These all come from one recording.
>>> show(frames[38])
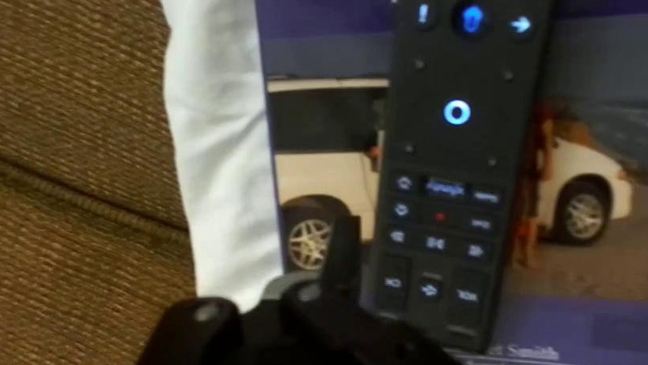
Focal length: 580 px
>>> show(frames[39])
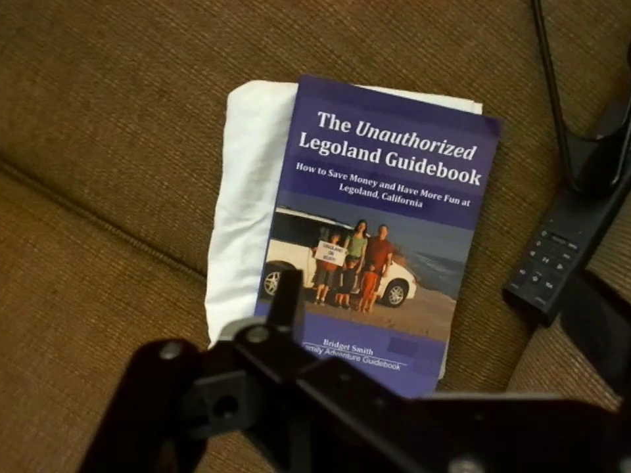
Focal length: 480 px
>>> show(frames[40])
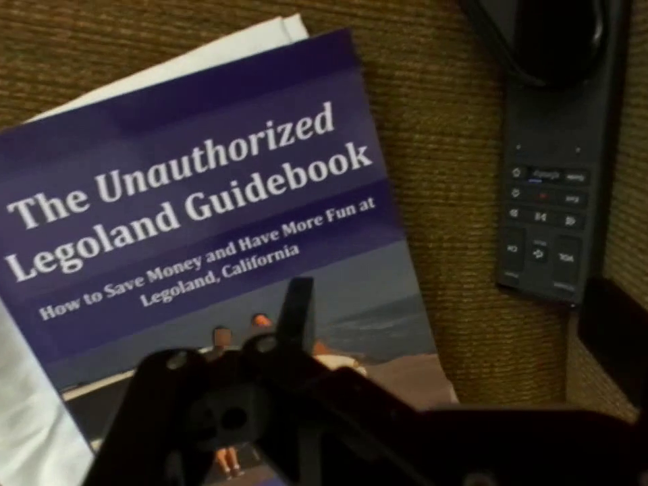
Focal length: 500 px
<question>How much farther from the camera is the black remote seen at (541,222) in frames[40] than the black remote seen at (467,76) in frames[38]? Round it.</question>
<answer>4 cm</answer>
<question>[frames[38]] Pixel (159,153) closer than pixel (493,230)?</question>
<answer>nope</answer>
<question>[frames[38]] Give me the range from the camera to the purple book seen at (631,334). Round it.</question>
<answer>19 cm</answer>
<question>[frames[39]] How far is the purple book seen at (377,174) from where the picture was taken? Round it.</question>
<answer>36 cm</answer>
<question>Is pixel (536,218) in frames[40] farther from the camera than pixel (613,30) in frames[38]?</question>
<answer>yep</answer>
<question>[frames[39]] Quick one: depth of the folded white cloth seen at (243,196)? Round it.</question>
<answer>37 cm</answer>
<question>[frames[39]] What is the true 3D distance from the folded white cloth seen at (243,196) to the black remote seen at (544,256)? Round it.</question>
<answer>24 cm</answer>
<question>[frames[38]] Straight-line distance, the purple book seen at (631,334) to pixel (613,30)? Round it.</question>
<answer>10 cm</answer>
